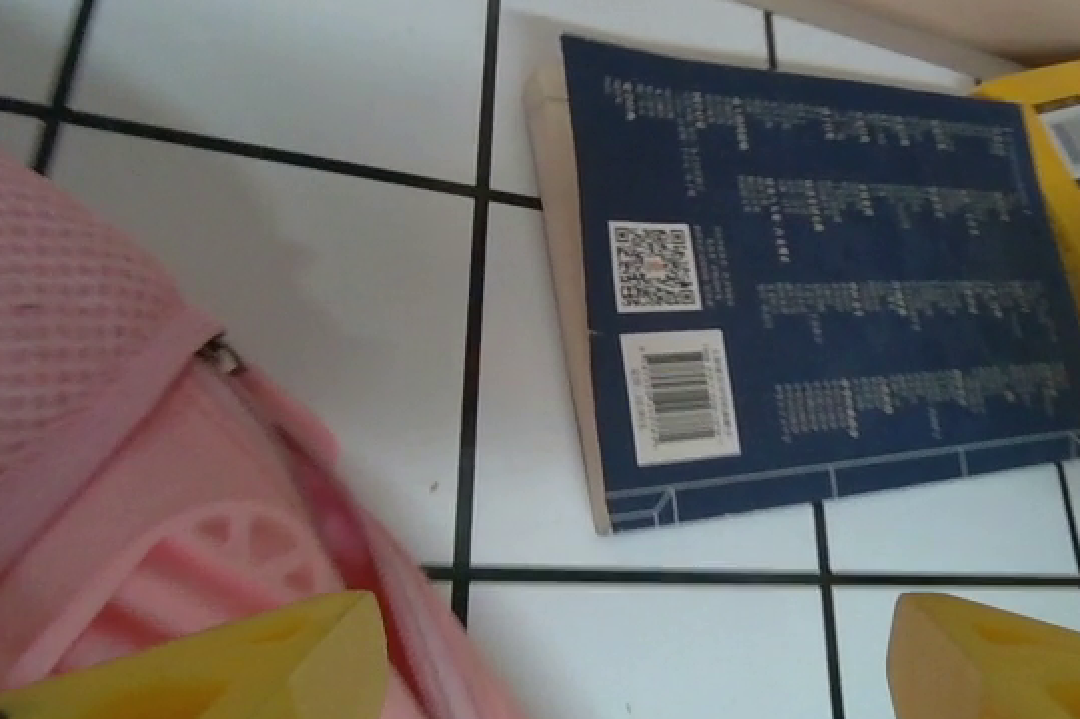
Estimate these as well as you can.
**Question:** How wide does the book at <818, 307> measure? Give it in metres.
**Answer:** 0.129 metres or so.

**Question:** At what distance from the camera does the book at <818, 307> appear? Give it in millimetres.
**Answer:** The depth is 229 millimetres.

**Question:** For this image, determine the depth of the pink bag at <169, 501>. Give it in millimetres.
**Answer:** Depth: 126 millimetres.

